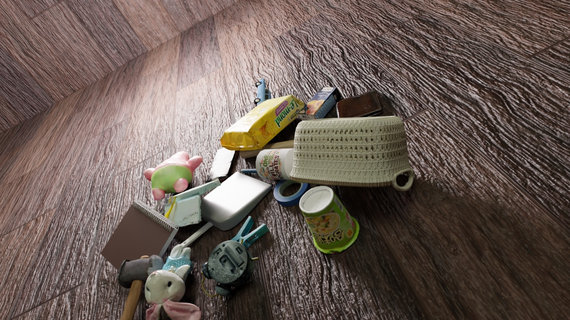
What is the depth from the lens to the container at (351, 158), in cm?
84.4
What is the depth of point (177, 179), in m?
1.185
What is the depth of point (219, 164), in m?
1.200
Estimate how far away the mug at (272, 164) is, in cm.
100.6
